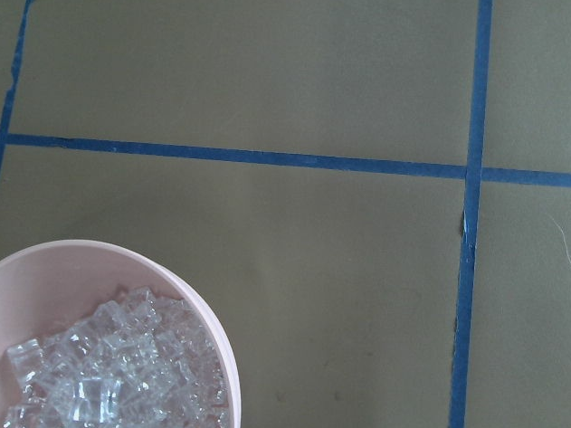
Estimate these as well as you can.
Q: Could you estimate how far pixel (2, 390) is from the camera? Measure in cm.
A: About 29.6cm
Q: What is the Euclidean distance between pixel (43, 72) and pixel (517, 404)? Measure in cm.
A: About 46.8cm
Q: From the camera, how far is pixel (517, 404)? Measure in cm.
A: About 28.7cm
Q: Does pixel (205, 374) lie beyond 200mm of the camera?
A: Yep
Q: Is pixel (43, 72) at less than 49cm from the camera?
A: Yep
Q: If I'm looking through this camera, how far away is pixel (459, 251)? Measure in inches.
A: About 12.0in
